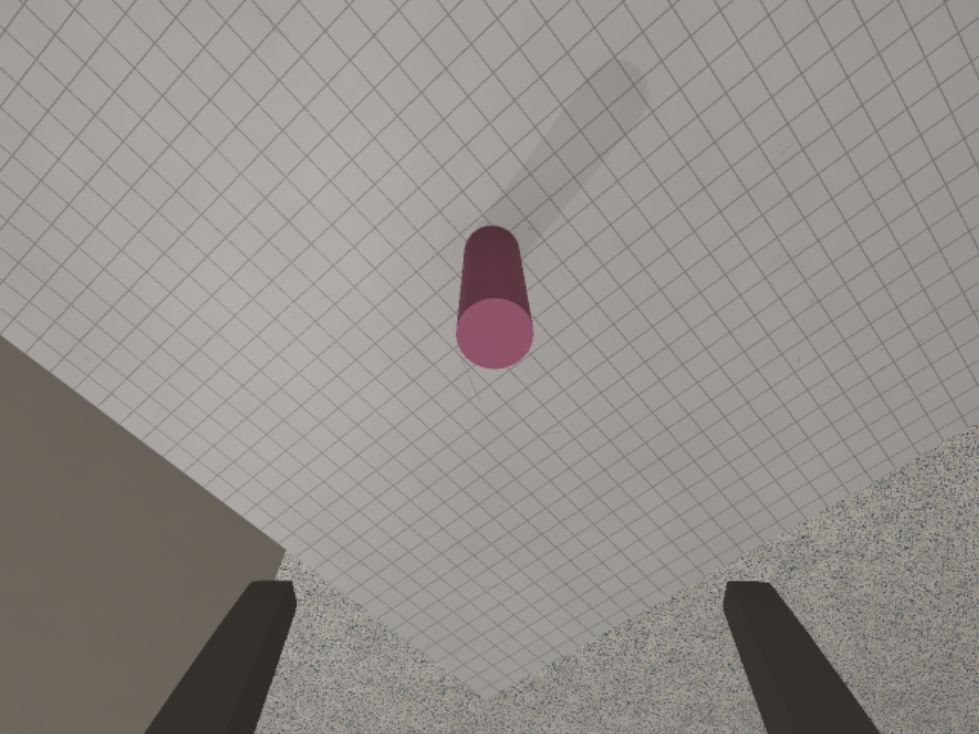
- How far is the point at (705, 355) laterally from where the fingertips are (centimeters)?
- Roughly 8.3 centimeters to the right.
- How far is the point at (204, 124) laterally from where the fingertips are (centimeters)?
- Roughly 10.5 centimeters to the left.
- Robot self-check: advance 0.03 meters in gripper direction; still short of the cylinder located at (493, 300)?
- Yes
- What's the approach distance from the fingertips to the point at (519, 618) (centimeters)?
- Estimated 14.6 centimeters.
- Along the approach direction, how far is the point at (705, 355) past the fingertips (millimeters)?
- About 149 millimeters.
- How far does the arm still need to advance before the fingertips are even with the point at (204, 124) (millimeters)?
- Roughly 144 millimeters.
